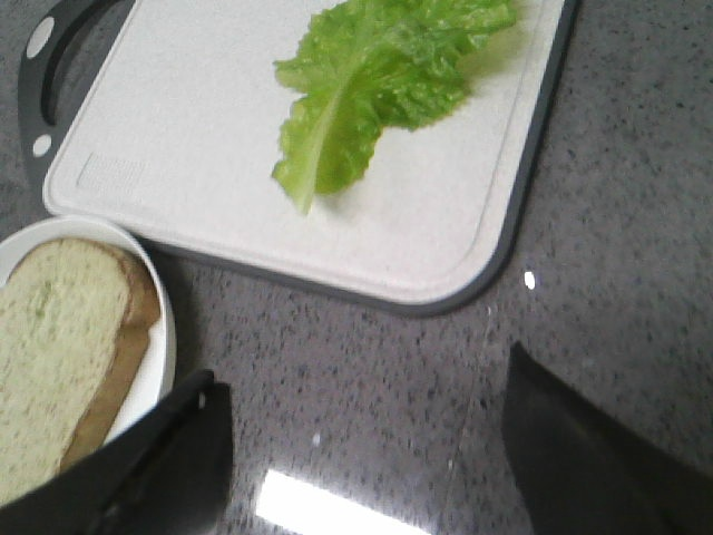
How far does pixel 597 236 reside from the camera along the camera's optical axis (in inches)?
9.44

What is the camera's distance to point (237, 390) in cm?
27.1

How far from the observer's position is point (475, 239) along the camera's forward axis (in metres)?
0.25

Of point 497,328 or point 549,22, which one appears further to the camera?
point 549,22

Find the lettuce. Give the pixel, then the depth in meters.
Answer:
(379, 77), 0.287 meters

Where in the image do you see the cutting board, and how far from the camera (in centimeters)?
[189,145], 33.9 centimeters

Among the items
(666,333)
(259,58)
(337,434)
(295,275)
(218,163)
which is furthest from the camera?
(259,58)

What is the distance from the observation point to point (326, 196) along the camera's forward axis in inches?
11.38

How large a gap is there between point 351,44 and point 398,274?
137 mm

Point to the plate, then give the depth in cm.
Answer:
[66,227], 32.4 cm

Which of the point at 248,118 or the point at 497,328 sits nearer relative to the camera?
the point at 497,328

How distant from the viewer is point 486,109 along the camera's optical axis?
0.900 ft

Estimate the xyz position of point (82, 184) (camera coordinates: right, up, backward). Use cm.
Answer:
(-17.5, 4.5, -35.8)

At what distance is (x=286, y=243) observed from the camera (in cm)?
28.6

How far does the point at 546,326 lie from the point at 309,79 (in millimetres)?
181

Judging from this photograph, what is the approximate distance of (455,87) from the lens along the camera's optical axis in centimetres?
27.6

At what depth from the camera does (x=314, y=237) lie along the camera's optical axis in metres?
0.28

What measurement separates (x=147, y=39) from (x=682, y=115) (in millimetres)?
339

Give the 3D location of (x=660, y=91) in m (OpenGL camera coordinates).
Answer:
(0.141, 0.075, -0.255)

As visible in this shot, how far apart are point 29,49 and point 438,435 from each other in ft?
1.39
